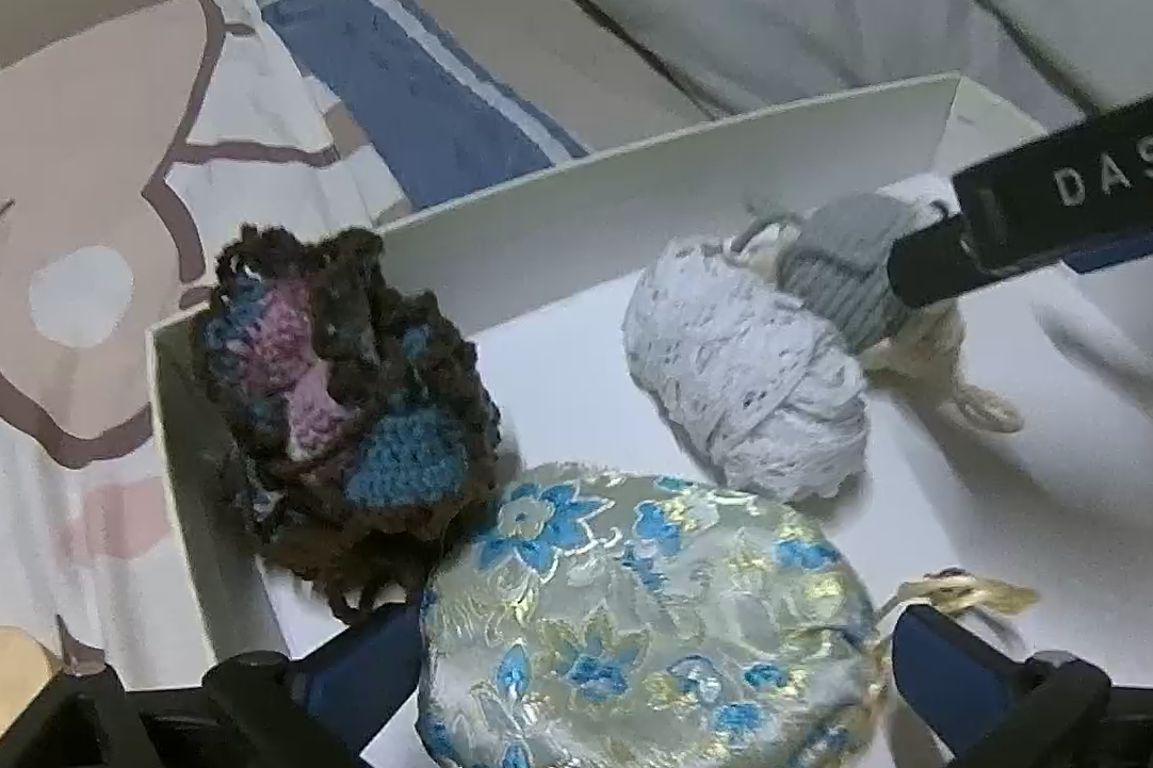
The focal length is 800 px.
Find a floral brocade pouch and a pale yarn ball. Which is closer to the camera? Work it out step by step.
Floral brocade pouch: at (649, 654), depth ≈ 15.5 cm
Pale yarn ball: at (762, 385), depth ≈ 19.2 cm
Depths: 15.5 < 19.2
Answer: floral brocade pouch
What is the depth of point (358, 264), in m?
0.168
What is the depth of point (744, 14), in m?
0.349
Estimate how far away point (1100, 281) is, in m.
0.278
